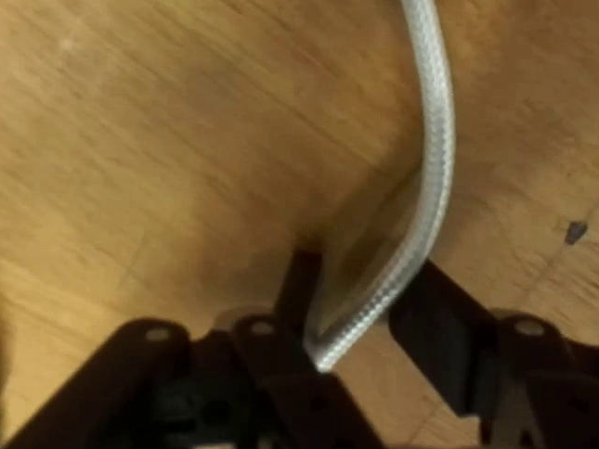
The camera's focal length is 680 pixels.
nearer the camera? pixel (126, 202) or pixel (162, 367)
Tell me briefly.
Looks like pixel (162, 367).
nearer the camera? pixel (568, 352) or pixel (534, 276)
Tell me briefly.
Looks like pixel (568, 352).
nearer the camera? pixel (10, 132) or pixel (588, 436)
Tell me briefly.
Looks like pixel (588, 436).
What is the depth value of pixel (41, 349)? Tell me briefly.
Depth: 170 millimeters.
Can you estimate how far pixel (126, 202) is from pixel (588, 436)? Tell me briefly.
Straight line: 107 millimeters.
From pixel (568, 352), how far is pixel (534, 276)? Tell me briefly.
Around 58 millimeters.
